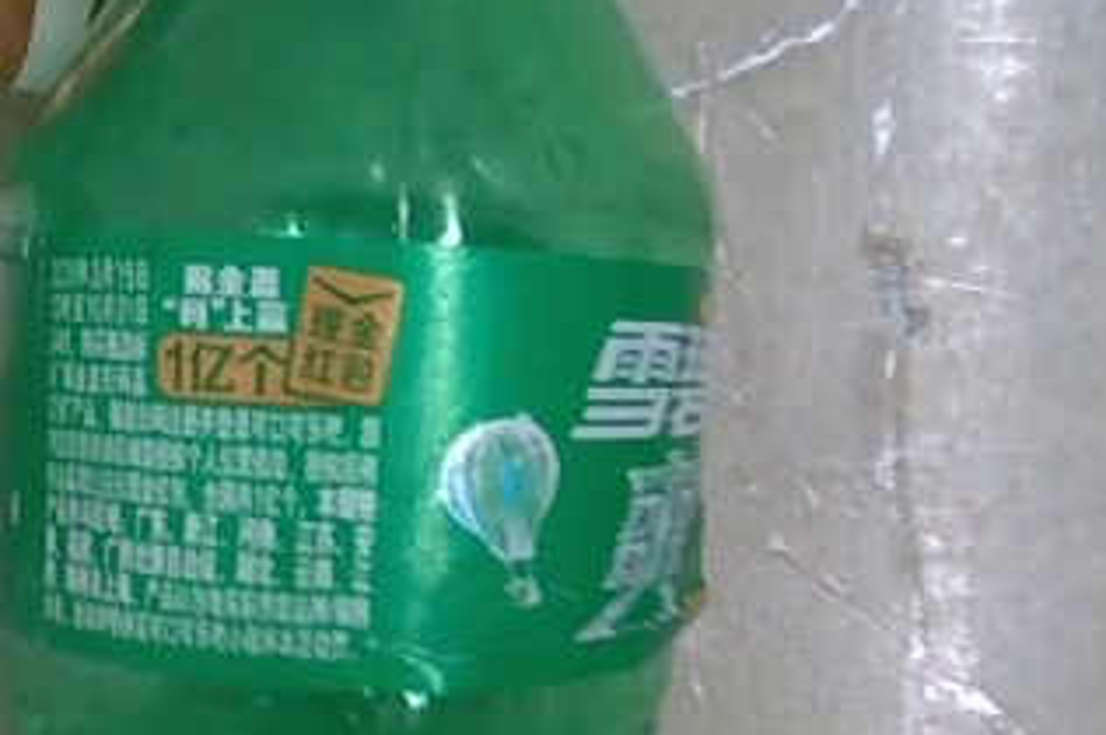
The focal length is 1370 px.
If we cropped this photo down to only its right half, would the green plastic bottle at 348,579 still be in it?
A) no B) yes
A) no
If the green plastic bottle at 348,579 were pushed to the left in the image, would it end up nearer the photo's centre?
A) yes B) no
B) no
